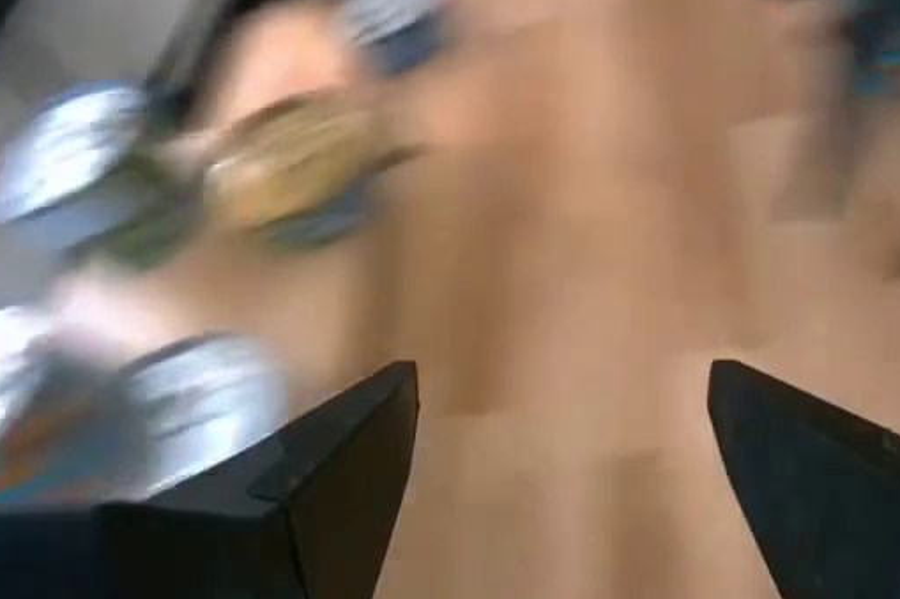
Is the pixel column number of the silver-lidded tuna tin located at (83, 189) higher than that of the image's centre column? no
To keep clear of the silver lid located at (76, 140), should the operator jog the gripper to the left or right, as seen in the camera image? right
